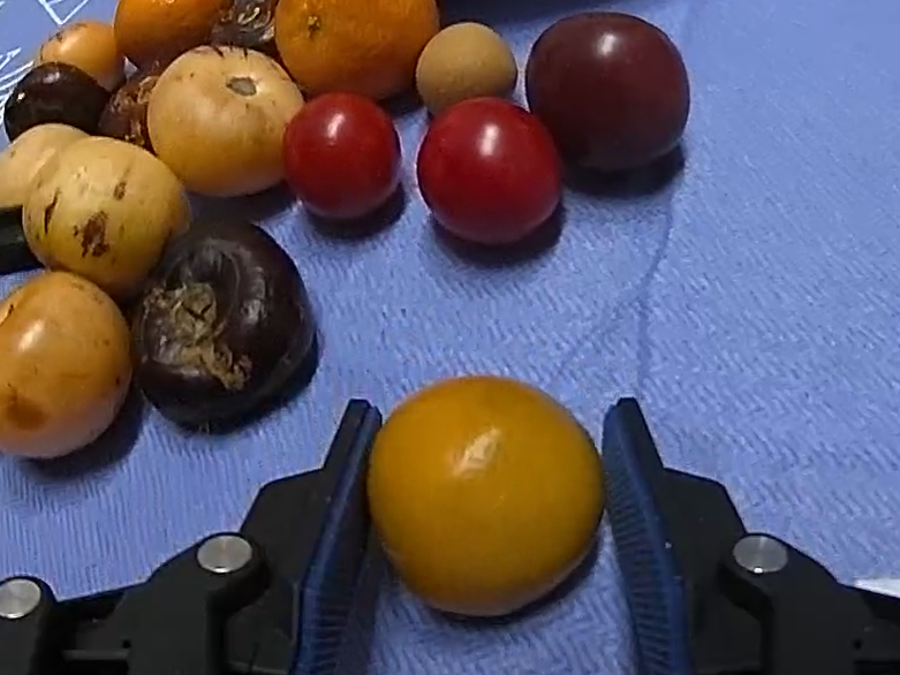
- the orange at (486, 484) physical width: 4cm
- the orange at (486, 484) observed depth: 9cm
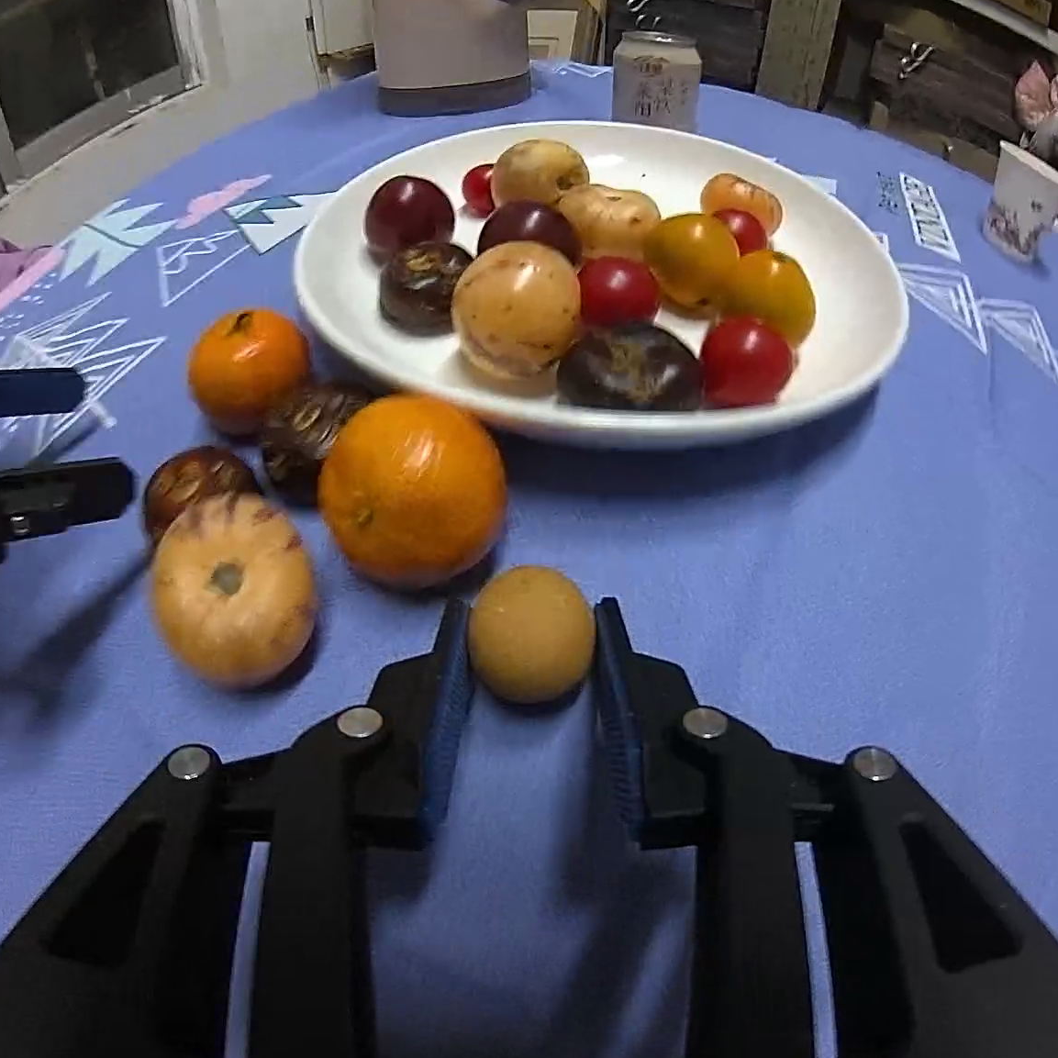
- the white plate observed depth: 18cm
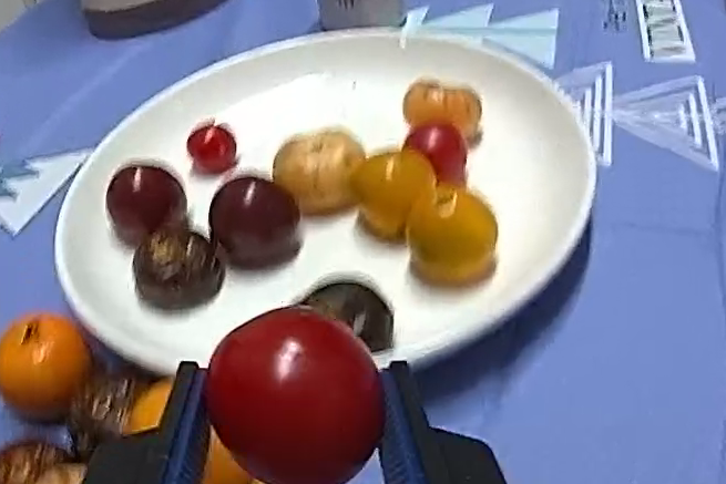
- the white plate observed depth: 31cm
